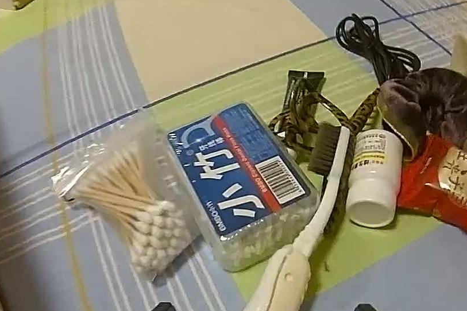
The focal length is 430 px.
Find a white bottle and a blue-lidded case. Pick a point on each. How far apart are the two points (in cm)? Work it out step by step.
White bottle: pixel (379, 151), depth ~ 21.5 cm
Blue-lidded case: pixel (255, 201), depth ~ 20.0 cm
Gap in the image plane ~ 6.9 cm
Depth gap = 21.5 - 20.0 = 1.5 cm
Straight-line distance = sqrt(gap in the image plane**2 + depth gap**2) = sqrt(6.9**2 + 1.5**2) = 7.1 cm
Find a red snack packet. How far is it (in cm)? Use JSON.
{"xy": [446, 182], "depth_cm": 20.3}
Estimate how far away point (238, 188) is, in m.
0.205
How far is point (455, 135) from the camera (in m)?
0.218
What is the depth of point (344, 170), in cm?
21.7
